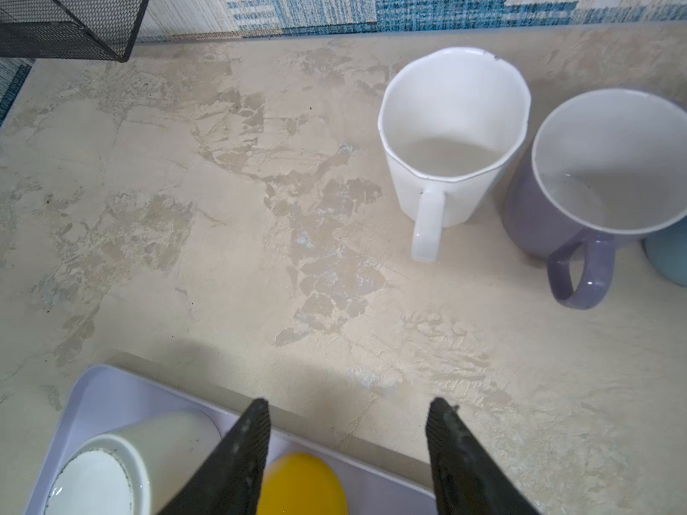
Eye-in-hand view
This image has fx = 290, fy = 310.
> After a quarter turn counterclockwise, is the lilac mug near (612, 176) above or below the white mug near (454, 110)?
Above
> Which piece, right or left, would the lilac mug near (612, 176) land in if the picture were sliced top to bottom at a point between the white mug near (454, 110) and the lilac mug near (612, 176)?
Right
> If this photo were printed on thin paper and viewed from the back against a light, which side would the blue mug near (686, 258) be on, right or left?
Left
> If you index the photo as a matrix with rows counted from the top, does the blue mug near (686, 258) sit in a later row than the lilac mug near (612, 176)?
Yes
